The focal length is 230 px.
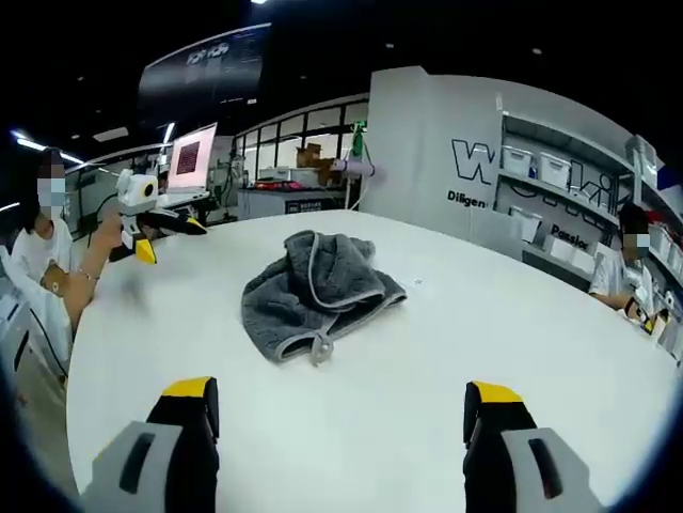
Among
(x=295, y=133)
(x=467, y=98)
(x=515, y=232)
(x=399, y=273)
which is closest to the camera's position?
(x=399, y=273)

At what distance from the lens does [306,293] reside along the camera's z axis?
0.270 meters

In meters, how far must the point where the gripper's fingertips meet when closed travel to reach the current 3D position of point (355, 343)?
0.137

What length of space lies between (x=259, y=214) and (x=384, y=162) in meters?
1.698

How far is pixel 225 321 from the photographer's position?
0.271 meters

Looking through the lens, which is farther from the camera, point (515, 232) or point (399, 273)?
point (515, 232)

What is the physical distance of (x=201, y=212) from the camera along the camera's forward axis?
732 mm

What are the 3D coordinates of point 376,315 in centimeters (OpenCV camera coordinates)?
(4.8, 6.2, 31.7)

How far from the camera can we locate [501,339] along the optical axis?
10.56 inches

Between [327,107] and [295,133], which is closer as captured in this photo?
[327,107]

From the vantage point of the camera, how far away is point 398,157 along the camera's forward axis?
2.475 m

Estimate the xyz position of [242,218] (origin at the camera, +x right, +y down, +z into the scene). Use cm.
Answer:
(-135.0, -73.2, 276.5)

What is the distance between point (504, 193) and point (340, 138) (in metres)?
2.889

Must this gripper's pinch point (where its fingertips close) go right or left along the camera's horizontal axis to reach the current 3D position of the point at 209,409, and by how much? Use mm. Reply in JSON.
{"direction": "left", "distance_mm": 66}

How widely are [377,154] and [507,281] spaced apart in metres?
2.693

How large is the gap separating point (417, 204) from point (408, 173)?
404 mm

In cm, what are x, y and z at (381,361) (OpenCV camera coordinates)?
(4.3, 9.9, 23.4)

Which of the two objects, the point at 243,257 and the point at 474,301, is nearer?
the point at 474,301

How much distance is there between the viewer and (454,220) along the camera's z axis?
7.368ft

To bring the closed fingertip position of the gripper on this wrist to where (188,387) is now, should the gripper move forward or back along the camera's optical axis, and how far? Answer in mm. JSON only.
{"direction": "back", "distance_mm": 54}

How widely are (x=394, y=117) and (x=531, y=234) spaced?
7.062 feet

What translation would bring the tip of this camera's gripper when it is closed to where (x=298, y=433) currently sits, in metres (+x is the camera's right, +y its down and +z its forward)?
(-0.048, 0.076, 0.020)

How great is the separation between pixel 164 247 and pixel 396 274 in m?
0.646

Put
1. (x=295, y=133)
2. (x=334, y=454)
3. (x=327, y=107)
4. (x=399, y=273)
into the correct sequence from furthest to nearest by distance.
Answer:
1. (x=295, y=133)
2. (x=327, y=107)
3. (x=399, y=273)
4. (x=334, y=454)

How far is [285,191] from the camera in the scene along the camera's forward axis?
221.2 cm

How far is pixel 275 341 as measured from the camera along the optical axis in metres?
0.224

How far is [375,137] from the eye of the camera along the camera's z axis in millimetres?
2604
